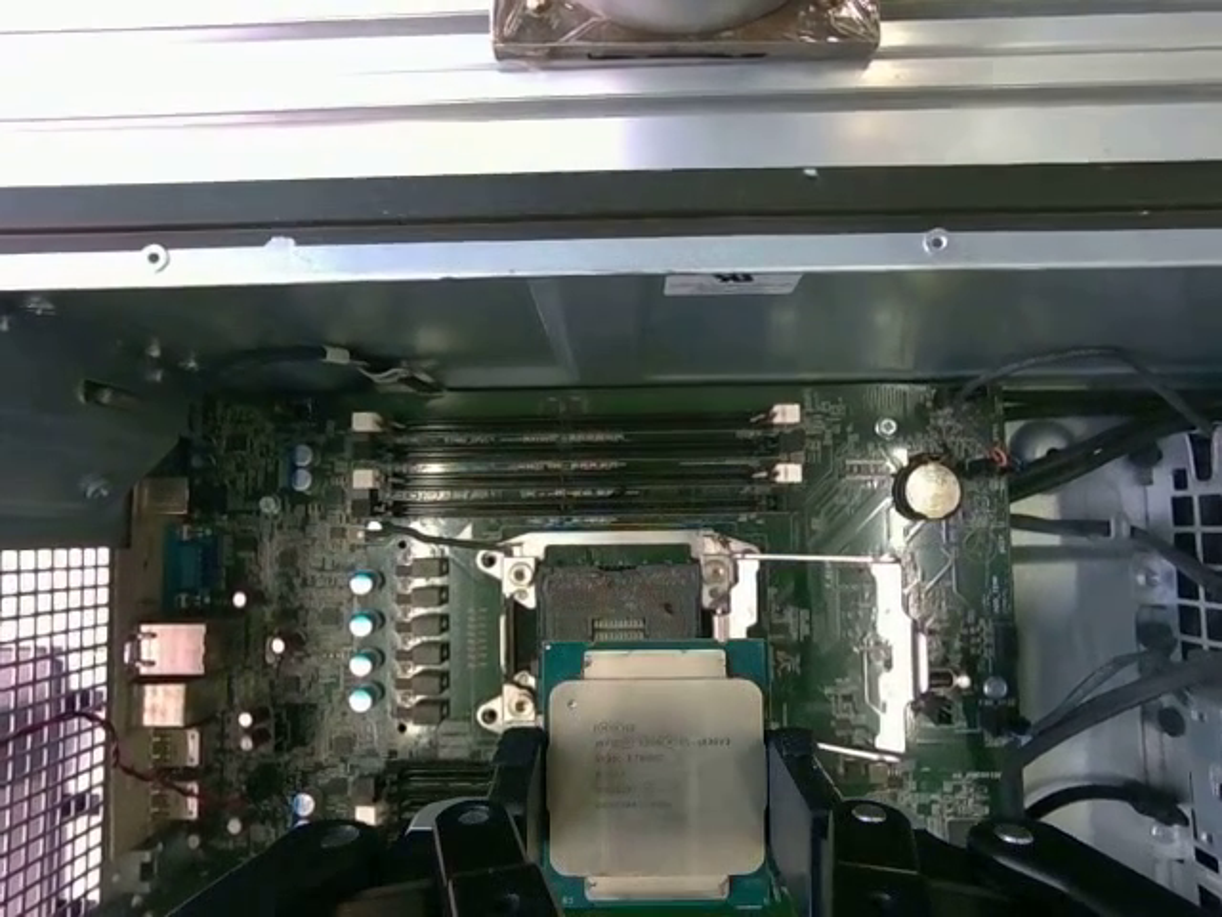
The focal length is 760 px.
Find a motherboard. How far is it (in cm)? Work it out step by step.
Position in the image: (379, 562)
Opposite edges: (136, 645), (1011, 597)
Size in pixels = √((1011 - 136)² + (645 - 597)²) = 876 px
Real size ≈ 30.3 cm
Depth = focal length · real size / size in pixels = 760 · 30.3 / 876 = 26.3 cm
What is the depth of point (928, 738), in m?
0.269
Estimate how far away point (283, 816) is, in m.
0.268
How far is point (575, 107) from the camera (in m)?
0.308
